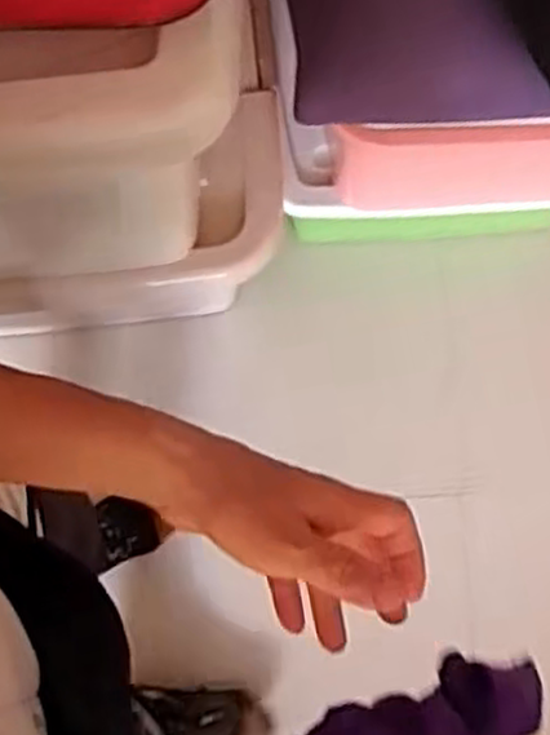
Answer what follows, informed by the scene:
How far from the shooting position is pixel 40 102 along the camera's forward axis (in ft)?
1.659

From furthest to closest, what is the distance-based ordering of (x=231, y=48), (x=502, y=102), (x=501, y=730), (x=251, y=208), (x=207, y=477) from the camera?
(x=251, y=208), (x=502, y=102), (x=231, y=48), (x=501, y=730), (x=207, y=477)

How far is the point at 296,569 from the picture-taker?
426 millimetres

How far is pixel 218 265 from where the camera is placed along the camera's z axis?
36.57 inches

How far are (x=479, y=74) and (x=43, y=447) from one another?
1.475 feet

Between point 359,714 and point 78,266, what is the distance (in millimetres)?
549

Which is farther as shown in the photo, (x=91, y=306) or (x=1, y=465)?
(x=91, y=306)

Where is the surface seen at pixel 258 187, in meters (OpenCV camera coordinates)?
(-0.017, -0.189, 0.940)

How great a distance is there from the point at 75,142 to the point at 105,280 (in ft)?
1.402

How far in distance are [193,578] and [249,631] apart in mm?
106

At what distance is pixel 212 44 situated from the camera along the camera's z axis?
511 millimetres

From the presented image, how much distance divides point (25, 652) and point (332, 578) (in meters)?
0.209

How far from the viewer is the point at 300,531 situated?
42.7 centimetres

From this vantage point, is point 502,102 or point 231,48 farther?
point 502,102

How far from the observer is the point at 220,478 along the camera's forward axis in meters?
0.427

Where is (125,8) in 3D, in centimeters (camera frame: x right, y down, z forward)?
(-7.9, -18.9, 46.5)

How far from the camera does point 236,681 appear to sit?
1.289 metres

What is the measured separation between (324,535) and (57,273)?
0.559 metres

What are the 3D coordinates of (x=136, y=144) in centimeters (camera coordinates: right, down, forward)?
(-8.0, -12.9, 51.5)

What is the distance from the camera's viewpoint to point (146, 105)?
0.511 metres

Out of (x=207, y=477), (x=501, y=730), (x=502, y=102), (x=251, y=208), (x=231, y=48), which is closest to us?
(x=207, y=477)

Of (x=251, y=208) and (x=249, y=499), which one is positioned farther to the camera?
(x=251, y=208)

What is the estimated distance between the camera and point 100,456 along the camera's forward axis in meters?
0.427
